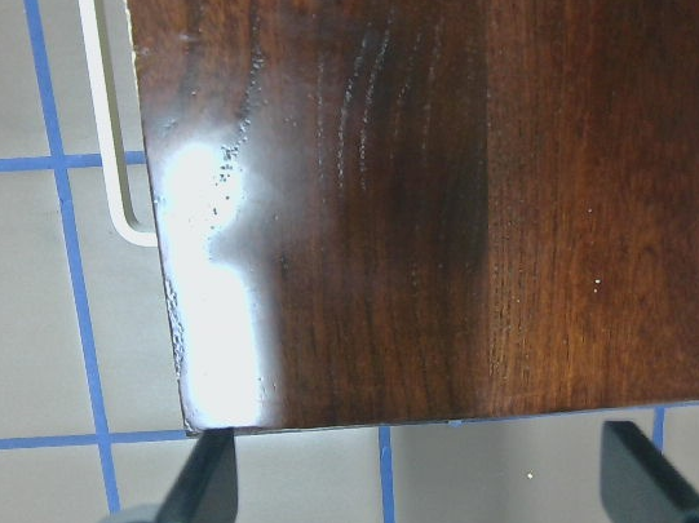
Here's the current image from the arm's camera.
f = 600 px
[request] Which side would I find the white handle at pixel x=119, y=195 on relative to my fingers, left or right?
[A] right [B] left
[reply] B
[request] Project the fingertip-to-white handle at pixel x=119, y=195 vector onto the approach axis: how long is it?
[A] 0.344 m [B] 1.282 m [C] 0.178 m [D] 0.665 m
[reply] C
[request] Would you say the end effector should go up or down, in its camera view, to point directly at the white handle at pixel x=119, y=195?
[A] down [B] up
[reply] B
